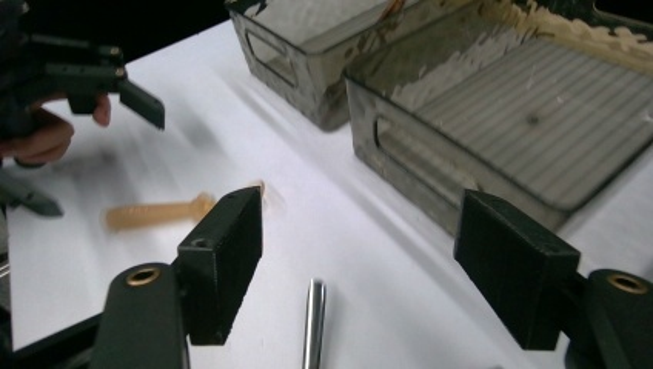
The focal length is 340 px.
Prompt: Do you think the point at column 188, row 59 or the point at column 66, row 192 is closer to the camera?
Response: the point at column 66, row 192

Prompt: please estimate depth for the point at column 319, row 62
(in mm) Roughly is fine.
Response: ~240 mm

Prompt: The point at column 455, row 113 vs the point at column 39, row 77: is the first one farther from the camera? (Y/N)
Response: Y

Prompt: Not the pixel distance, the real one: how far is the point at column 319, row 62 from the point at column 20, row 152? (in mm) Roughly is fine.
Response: ~235 mm

